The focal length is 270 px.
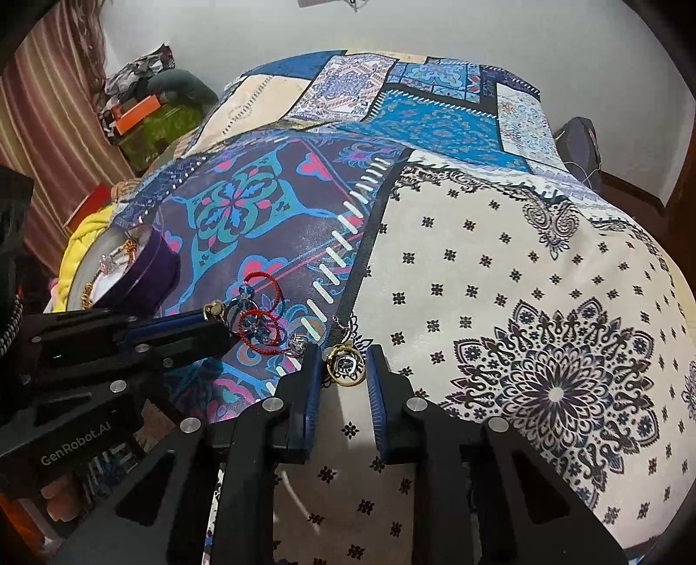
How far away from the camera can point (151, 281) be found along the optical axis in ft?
0.482

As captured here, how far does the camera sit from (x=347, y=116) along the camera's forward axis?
1.326 ft

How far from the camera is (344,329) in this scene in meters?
0.136

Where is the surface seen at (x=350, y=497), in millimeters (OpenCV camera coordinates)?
(5, 88, 87)

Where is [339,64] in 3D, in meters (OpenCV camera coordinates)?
(0.000, -0.542, 0.484)

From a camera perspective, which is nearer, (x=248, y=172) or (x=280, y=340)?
(x=280, y=340)

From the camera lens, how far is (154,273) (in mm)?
148

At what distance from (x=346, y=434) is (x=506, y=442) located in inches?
2.74

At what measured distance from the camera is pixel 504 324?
0.374ft

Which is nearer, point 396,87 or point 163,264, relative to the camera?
point 163,264

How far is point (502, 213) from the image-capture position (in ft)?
0.443

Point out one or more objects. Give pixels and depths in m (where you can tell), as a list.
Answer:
- round gold pendant (345, 367): 0.125 m
- red bracelet (260, 317)
- silver charm (298, 343)

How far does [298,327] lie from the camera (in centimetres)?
14.0

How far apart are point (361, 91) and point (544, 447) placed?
581 millimetres

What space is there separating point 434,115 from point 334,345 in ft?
1.456

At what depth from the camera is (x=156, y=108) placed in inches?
38.73

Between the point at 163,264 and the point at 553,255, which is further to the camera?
the point at 163,264

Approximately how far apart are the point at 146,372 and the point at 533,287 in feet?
0.609
